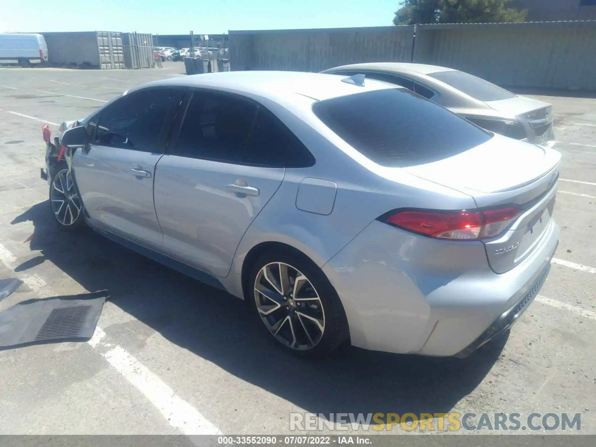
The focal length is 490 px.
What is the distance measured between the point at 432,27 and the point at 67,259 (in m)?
21.3

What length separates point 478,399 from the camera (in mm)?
2830

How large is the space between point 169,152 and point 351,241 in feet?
5.81

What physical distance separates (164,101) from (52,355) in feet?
6.68

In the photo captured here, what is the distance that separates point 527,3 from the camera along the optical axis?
36969 millimetres

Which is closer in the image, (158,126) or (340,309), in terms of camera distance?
(340,309)

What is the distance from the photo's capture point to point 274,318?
3297 millimetres

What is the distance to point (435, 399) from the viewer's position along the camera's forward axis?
9.36 feet

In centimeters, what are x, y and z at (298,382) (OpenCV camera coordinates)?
(0, 98, 302)

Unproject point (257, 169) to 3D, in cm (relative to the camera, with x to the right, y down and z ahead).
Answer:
(-26, -35, 316)

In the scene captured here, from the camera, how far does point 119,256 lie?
15.8 feet

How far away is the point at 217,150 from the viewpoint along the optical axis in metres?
3.45

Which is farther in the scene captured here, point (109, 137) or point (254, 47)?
point (254, 47)

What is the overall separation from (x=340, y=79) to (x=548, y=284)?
2.45 meters

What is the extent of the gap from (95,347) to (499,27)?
23.5 metres

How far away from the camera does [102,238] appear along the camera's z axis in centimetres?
525

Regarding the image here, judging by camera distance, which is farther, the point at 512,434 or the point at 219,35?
the point at 219,35

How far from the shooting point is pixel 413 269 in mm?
2502

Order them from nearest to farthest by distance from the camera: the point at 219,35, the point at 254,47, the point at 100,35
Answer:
the point at 254,47 → the point at 100,35 → the point at 219,35

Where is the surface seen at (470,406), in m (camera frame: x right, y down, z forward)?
(0.98, 1.04, 2.78)

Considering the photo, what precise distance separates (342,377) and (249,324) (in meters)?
0.90

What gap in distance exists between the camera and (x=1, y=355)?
10.9 feet

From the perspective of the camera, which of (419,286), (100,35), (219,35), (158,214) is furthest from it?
(219,35)
